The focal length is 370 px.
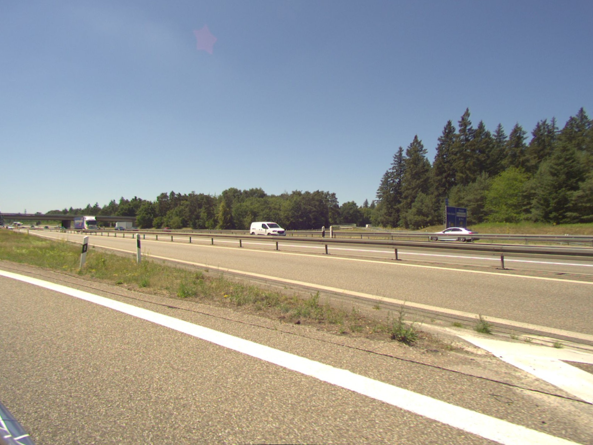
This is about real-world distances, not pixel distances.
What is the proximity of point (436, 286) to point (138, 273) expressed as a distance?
756 centimetres

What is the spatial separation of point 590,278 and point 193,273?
10.4 meters

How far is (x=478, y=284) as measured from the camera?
8.75m

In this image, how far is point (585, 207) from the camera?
234 feet

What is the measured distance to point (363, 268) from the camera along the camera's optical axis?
475 inches

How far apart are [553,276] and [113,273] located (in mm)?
11877

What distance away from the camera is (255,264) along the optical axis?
13421 millimetres

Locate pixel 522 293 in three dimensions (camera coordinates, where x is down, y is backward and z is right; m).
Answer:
(1.38, -7.60, 4.54)

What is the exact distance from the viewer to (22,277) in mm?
9133

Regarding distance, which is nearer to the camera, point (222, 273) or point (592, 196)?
point (222, 273)

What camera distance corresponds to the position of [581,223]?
7301cm

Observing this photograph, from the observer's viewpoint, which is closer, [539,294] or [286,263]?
[539,294]

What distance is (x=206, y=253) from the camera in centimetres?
1930

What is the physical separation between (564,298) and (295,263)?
8.11 meters

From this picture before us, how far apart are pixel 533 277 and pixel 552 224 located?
260 ft

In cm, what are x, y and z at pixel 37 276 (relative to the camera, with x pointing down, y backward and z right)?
(136, -943, -676)

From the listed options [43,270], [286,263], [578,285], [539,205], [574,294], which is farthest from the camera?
[539,205]

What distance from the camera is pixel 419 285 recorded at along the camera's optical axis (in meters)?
8.65

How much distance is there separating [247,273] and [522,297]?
6.76 metres

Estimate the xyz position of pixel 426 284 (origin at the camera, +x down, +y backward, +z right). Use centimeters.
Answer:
(141, -874, 302)

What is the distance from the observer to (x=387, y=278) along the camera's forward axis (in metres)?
9.80

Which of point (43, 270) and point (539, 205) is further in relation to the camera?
point (539, 205)

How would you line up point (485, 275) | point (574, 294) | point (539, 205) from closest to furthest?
1. point (574, 294)
2. point (485, 275)
3. point (539, 205)
